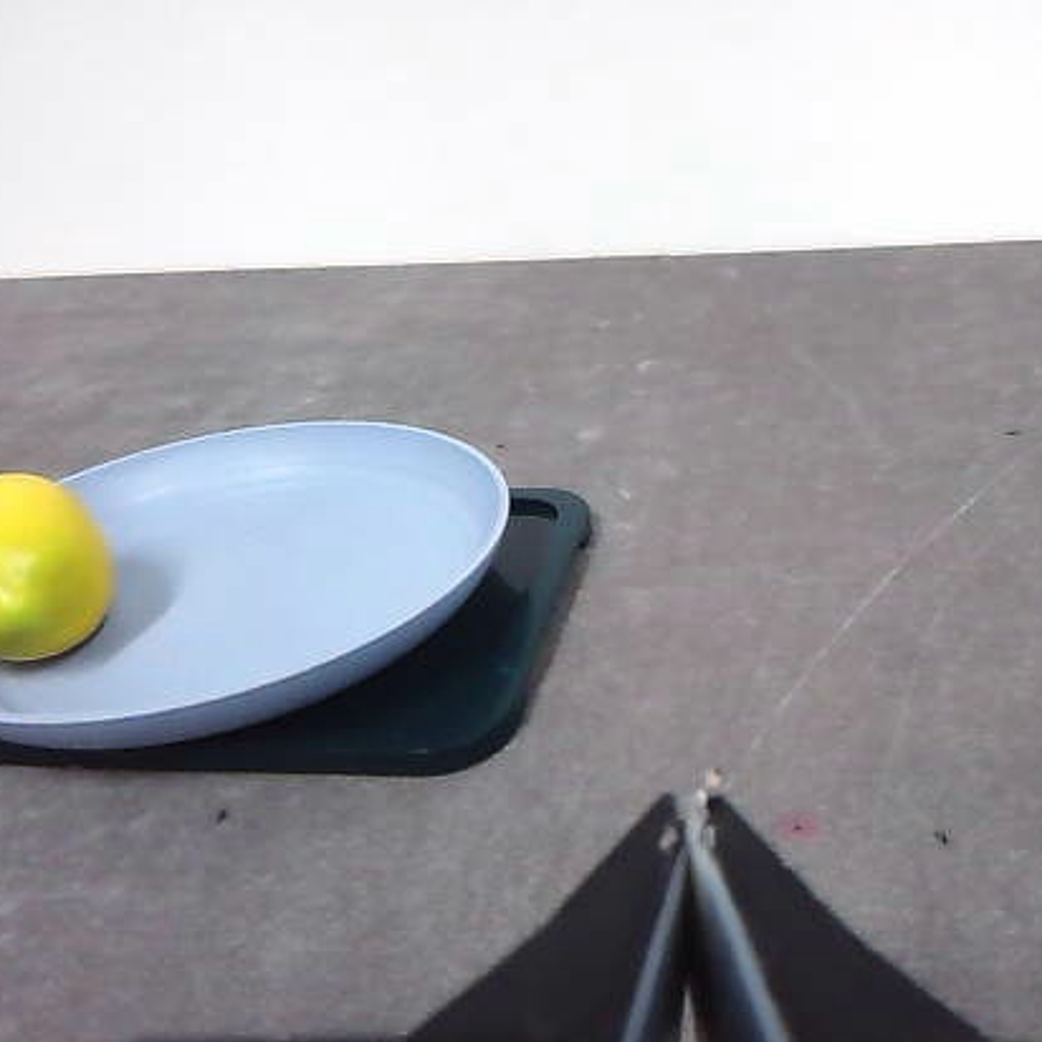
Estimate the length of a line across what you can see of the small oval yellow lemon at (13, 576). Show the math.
Real size ~ 6.2 cm
Edge pixels: (13, 474), (13, 661)
Size in the image = 661 - 474 = 187 px
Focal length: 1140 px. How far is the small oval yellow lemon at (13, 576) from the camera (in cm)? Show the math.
Distance from the camera = focal length * real size / size in the image = 1140 * 6.2 / 187 = 37.8 cm
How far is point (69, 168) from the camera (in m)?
0.75
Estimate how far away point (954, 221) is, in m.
0.73
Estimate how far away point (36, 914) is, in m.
0.29
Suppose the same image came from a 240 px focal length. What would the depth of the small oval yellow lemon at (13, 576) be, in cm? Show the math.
Distance from the camera = focal length * real size / size in the image = 240 * 6.2 / 187 = 8.0 cm
